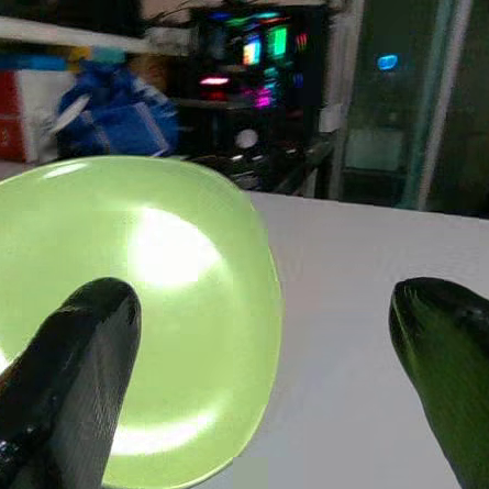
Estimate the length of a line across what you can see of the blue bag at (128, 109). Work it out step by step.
Real span: about 27.6 cm
Endpoints: (58, 109), (175, 109)
Span in the image = 175 - 58 = 117 px
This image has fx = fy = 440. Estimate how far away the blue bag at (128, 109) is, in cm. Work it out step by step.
Depth = focal length * real span / span in the image = 440 * 27.6 / 117 = 103.8 cm
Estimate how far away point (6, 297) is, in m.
0.252
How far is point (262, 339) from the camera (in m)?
0.267
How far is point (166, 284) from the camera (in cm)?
27.8
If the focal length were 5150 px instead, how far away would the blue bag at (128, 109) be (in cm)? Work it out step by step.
Depth = focal length * real span / span in the image = 5150 * 27.6 / 117 = 1214.9 cm
